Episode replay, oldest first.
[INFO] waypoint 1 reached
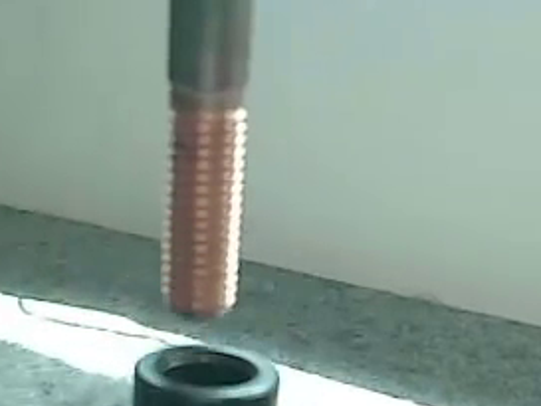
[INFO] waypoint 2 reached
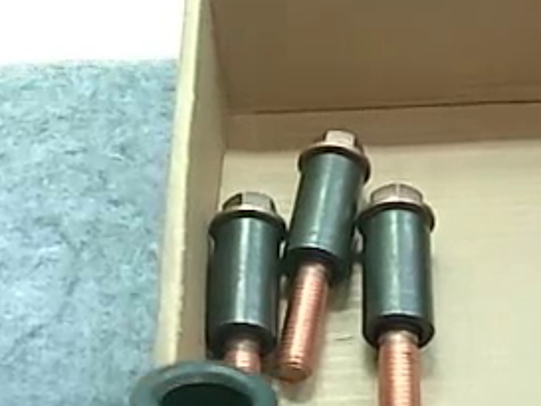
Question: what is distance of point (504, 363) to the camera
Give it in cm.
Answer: About 22.8 centimetres

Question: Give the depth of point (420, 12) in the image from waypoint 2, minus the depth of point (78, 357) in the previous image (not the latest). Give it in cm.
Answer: -19.3 centimetres

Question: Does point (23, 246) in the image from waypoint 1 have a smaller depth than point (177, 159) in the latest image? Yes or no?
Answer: No

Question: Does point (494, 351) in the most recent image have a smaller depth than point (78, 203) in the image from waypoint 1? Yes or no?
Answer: Yes

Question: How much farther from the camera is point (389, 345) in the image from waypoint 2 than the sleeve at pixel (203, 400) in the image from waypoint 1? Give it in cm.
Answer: 11.0 centimetres

